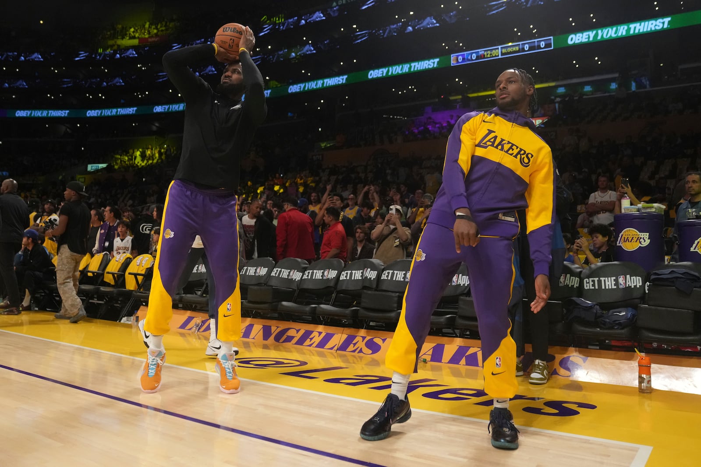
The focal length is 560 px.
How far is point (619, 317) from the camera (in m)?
4.301
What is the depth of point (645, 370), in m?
3.754
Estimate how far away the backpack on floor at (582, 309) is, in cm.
441.0
